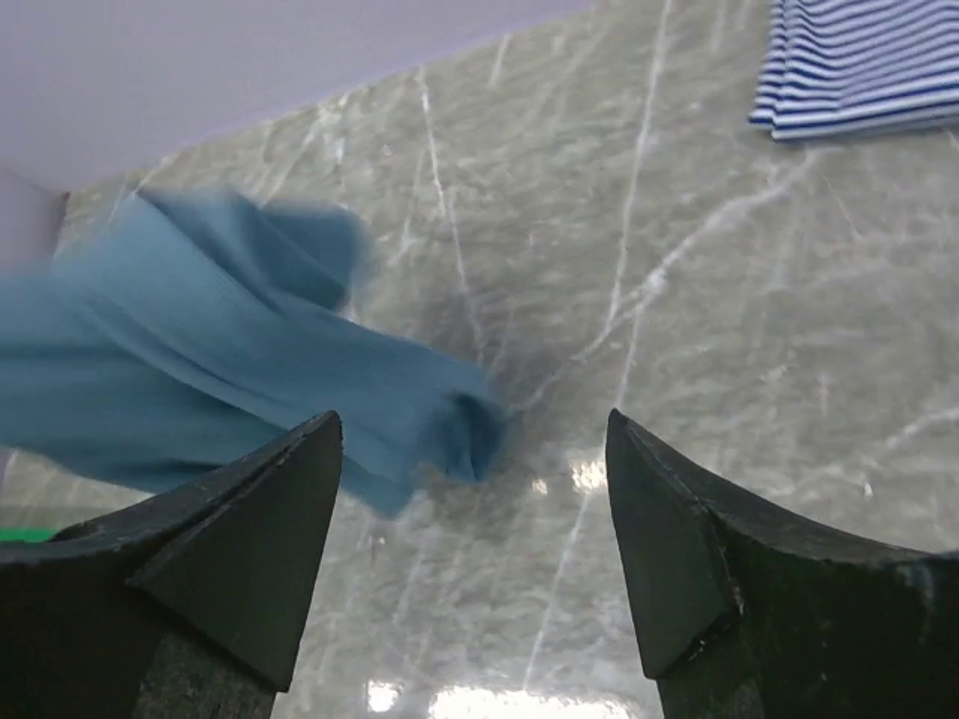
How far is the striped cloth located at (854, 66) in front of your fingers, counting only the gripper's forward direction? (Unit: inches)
13.2 in from the fingertips.
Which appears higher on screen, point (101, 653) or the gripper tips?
In the image, the gripper tips appear higher than point (101, 653).
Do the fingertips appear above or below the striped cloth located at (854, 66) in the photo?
In the photo, the fingertips are below the striped cloth located at (854, 66).
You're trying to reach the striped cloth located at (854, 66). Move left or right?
Right, I think.
